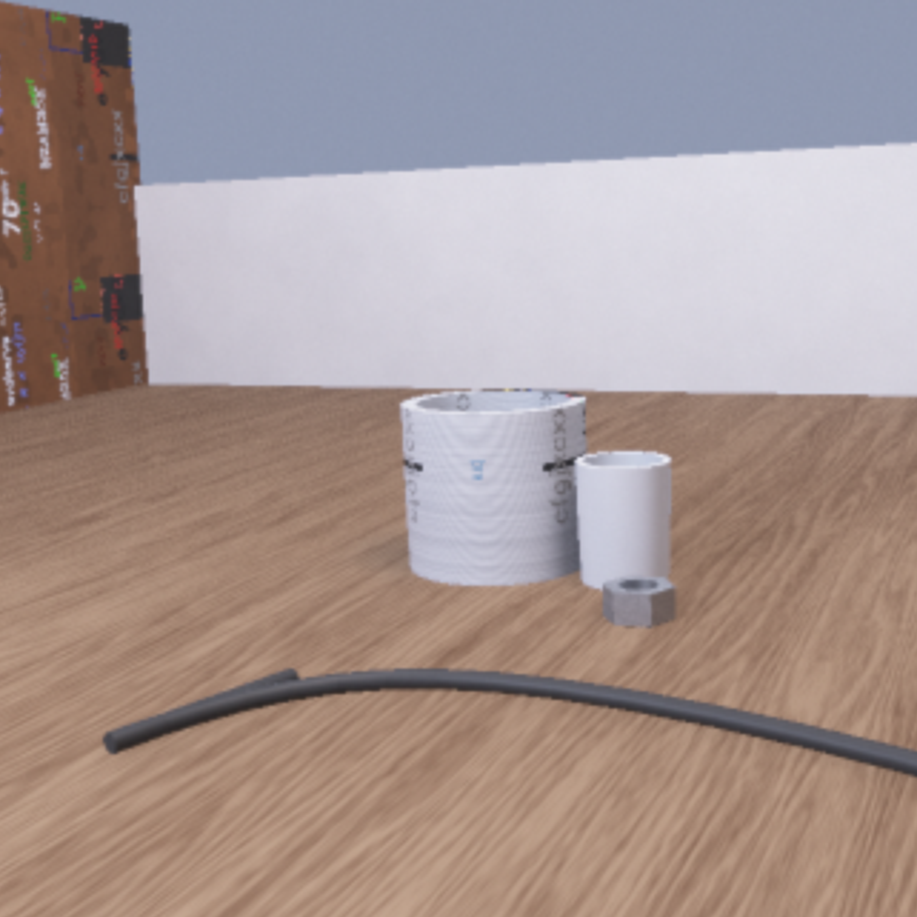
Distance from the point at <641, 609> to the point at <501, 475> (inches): 3 in
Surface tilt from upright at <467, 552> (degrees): 1°
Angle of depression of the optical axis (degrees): 10°
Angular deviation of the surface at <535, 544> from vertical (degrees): 1°
